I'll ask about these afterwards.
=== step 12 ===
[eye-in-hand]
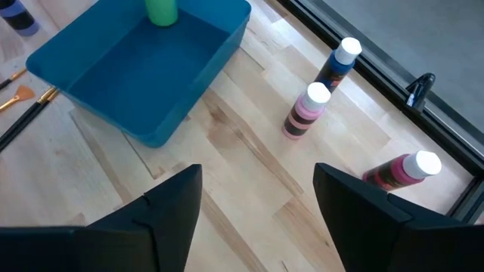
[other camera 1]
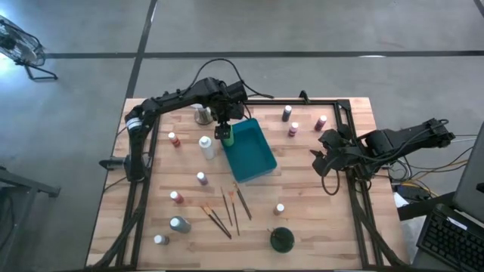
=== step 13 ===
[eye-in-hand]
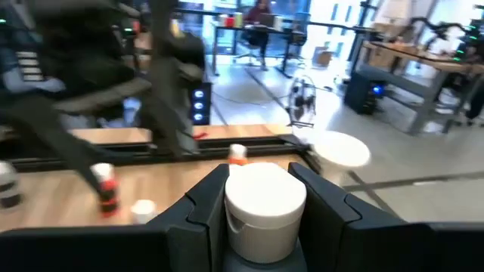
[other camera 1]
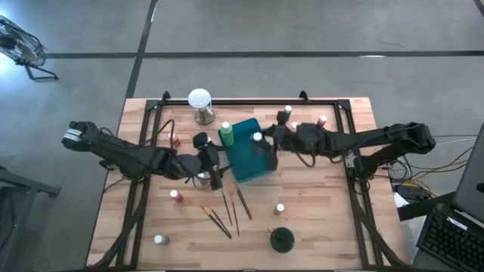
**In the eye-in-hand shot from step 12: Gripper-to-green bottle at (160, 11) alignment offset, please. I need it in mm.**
left 139 millimetres; up 101 millimetres

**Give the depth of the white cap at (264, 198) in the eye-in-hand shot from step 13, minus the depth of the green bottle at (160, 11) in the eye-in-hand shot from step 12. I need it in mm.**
-312 millimetres

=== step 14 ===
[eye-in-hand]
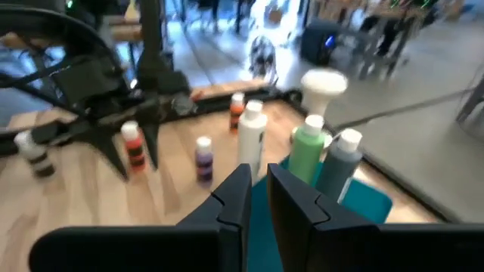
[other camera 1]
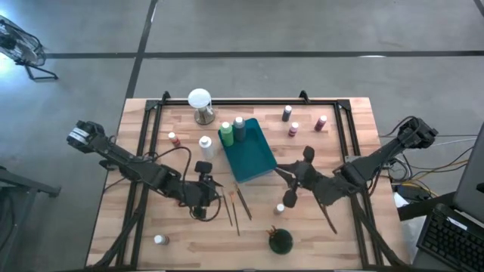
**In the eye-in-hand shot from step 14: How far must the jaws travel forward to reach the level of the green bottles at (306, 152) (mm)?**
262 millimetres

